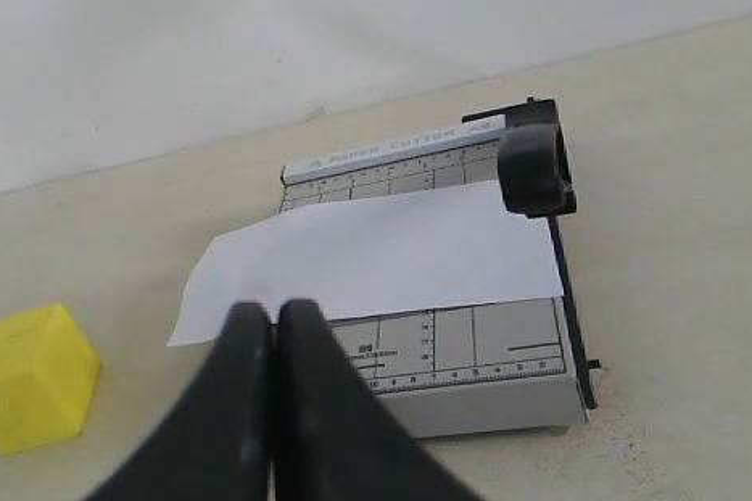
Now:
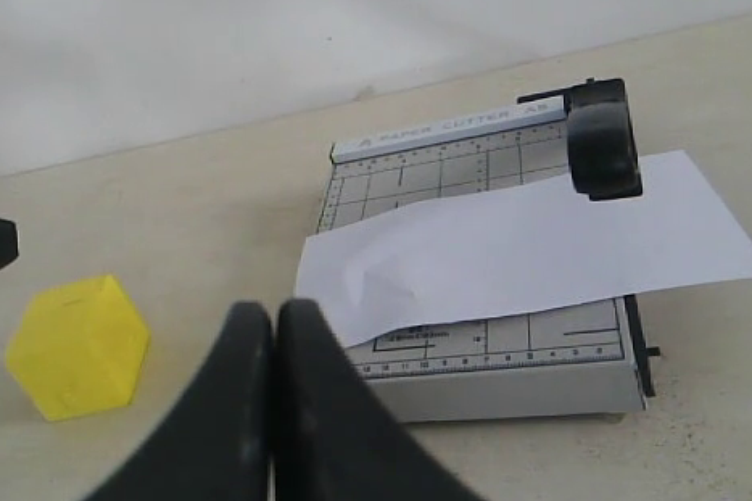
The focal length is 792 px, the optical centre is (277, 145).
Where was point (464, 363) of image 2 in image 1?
[412, 381]
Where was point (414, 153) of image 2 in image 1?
[363, 173]
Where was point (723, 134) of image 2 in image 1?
[657, 150]
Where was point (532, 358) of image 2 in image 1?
[478, 374]
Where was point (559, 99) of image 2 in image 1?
[501, 117]
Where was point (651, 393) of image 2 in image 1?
[593, 406]
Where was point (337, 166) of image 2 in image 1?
[288, 187]
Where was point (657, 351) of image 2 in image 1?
[597, 364]
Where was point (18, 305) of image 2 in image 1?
out of view
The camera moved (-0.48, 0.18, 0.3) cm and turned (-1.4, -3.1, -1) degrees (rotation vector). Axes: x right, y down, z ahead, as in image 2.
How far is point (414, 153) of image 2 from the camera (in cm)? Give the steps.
Same point in image 1: (363, 173)
Lens distortion: small
With the camera's turn undone = (363, 173) rotated by (1.4, 3.1, 1) degrees = (406, 156)
Disparity in x = 406 − 414 = -8 px, too small to triangulate
Depth by eye ≈ 55.1 cm
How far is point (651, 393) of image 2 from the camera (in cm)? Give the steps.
Same point in image 1: (593, 406)
Lens distortion: small
With the camera's turn undone = (593, 406) rotated by (1.4, 3.1, 1) degrees = (637, 396)
Disparity in x = 637 − 651 = -14 px
Pixels from centre = 637 − 277 = 360 px
Depth = (focal length × move right − pixels from centre × move ahead) / disparity = (792 × (-0.48) − 360 × 0.3) / (-14) = (-380.16 − 108) / (-14) = -488.16 / (-14) = 34.9 cm
